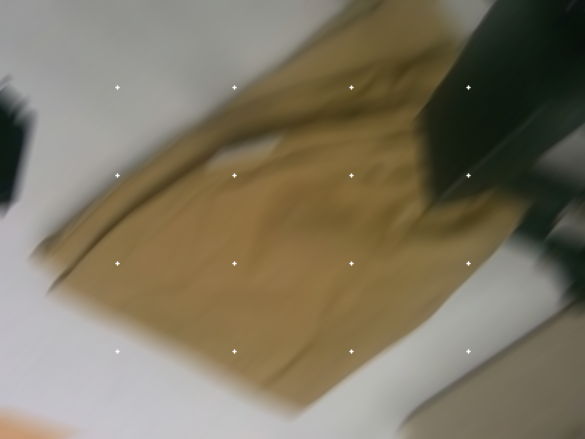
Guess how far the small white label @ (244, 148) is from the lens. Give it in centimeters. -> approximately 15.7 centimeters
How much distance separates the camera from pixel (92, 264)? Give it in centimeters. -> approximately 18.2 centimeters
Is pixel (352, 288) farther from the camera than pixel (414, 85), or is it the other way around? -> pixel (352, 288)
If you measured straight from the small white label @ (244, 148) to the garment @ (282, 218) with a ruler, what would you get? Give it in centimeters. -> approximately 4.7 centimeters
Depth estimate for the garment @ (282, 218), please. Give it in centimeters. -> approximately 19.2 centimeters
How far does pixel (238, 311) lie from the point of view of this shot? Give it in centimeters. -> approximately 22.4 centimeters
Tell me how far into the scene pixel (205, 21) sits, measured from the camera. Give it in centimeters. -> approximately 15.8 centimeters
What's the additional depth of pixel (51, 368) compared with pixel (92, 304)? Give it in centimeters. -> approximately 3.5 centimeters
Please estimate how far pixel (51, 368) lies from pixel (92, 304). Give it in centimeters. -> approximately 7.4 centimeters
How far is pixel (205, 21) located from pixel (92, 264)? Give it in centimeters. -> approximately 12.0 centimeters
